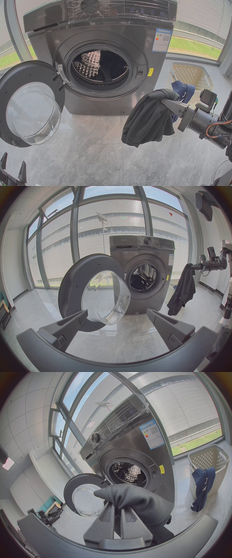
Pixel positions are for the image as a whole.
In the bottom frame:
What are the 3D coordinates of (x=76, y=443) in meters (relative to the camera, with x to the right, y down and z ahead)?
(-1.202, -0.653, 1.644)

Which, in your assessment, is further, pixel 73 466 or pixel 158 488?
pixel 73 466

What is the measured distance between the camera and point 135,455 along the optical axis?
1.025 ft

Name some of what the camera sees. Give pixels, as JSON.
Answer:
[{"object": "cloth", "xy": [135, 500]}]

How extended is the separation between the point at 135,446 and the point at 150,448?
71mm

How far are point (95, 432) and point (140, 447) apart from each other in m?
0.26

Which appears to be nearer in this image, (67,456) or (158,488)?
(158,488)

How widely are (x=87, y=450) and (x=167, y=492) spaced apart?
2.074 ft

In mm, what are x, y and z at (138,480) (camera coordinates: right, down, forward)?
(198, 141, 521)

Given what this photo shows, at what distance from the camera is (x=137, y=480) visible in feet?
1.82

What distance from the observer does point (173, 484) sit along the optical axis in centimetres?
28.5

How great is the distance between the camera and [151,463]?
0.29 meters

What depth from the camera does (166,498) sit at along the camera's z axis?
368mm

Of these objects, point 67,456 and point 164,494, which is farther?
point 67,456

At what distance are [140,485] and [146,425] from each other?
43.0 centimetres

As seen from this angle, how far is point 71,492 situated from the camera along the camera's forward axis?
429 millimetres

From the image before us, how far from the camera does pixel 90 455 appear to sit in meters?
0.46

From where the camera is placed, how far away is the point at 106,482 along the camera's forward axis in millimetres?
534
